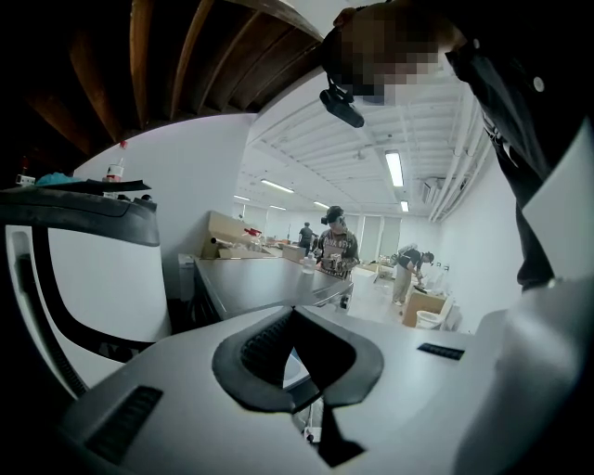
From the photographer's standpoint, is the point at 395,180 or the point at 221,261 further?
the point at 395,180

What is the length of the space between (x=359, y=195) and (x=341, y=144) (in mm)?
2676

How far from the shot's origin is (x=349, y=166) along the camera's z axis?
266.2cm

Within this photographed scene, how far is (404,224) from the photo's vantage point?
382.8 cm

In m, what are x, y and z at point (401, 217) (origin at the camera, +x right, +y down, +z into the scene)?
(3.519, -0.642, 3.879)

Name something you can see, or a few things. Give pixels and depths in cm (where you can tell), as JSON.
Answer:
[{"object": "white machine", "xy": [102, 278]}, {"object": "long dark table", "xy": [251, 282], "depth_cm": 46.9}]

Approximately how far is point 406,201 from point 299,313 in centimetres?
422.0

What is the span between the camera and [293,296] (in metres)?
0.42

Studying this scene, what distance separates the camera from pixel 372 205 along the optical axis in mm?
4274

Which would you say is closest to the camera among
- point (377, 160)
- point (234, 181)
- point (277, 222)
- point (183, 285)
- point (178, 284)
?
point (183, 285)

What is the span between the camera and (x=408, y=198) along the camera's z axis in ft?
10.31

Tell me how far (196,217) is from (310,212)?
13.628 ft

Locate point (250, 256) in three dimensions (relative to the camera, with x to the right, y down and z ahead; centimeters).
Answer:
(-31.9, 14.3, 100.2)

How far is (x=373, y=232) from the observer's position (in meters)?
4.30

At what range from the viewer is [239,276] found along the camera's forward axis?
1.648ft

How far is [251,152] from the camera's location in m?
2.57

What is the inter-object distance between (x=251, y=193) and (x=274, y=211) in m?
1.10

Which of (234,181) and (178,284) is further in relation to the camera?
(234,181)
